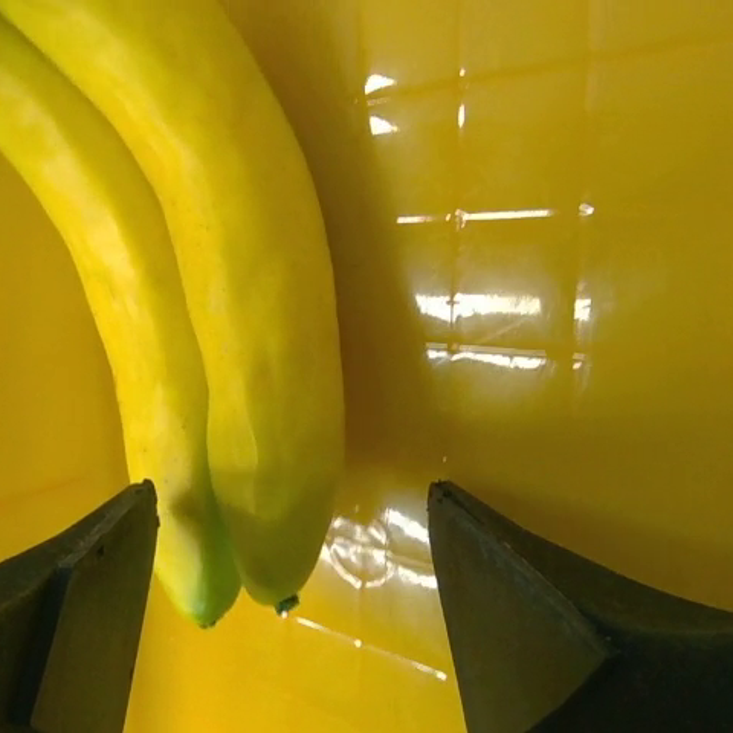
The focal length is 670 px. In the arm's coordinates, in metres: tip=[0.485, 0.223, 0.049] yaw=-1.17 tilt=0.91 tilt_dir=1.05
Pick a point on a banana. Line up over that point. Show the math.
Banana: pixel (29, 110)
Where the gripper would land: (292, 493)
Error right in the image ≈ -0.057 m
Error up in the image ≈ 0.086 m
Image right, in the arm's axes = (cos(yaw), sin(yaw)) = (cos(-1.17), sin(-1.17)) = (0.390, -0.921)
Image up, in the arm's axes = (-sin(yaw), cos(yaw)) = (0.921, 0.390)
Move = error right × image right + error up × image up = -0.057 × (0.390, -0.921) + 0.086 × (0.921, 0.390) = (0.057, 0.086) m
Target = tip + move = (0.485, 0.223) + (0.057, 0.086) = (0.542, 0.309) m
Length of the move = √(0.057² + 0.086²) = 0.103 m
Lined up before moving (within 0.02 m)? 0.103 ≥ 0.02, so no
